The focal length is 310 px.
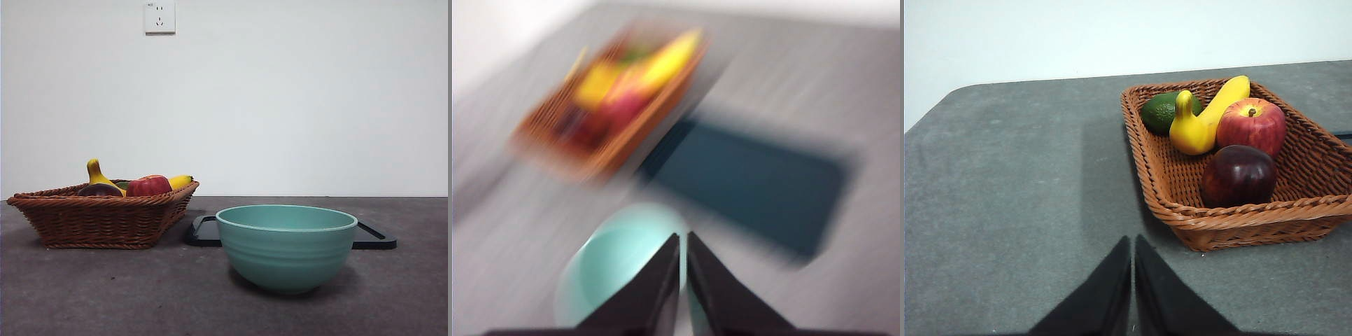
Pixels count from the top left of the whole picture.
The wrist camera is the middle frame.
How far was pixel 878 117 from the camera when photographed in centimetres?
44.7

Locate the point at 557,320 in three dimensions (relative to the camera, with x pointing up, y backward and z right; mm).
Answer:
(-171, -353, -138)

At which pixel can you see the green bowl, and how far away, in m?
[615, 262], 0.364 m

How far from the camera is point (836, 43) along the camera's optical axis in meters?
0.57

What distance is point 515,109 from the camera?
0.63 metres

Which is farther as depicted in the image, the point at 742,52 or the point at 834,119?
the point at 742,52

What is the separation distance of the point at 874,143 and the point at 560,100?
1.550 feet

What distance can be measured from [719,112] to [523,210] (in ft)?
1.09

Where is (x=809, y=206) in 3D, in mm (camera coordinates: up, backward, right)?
(-47, -376, 152)

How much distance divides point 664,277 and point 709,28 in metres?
0.68

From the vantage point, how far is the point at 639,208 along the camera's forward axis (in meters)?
0.43

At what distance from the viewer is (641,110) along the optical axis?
49.6 cm

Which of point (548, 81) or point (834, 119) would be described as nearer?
point (834, 119)

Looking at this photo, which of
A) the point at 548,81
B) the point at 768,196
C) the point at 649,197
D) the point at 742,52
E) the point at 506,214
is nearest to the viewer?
the point at 768,196

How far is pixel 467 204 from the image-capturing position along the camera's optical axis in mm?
491

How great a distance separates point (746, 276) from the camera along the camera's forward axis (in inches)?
13.54

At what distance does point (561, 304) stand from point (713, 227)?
19.8cm

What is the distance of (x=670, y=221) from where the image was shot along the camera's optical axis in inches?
15.99
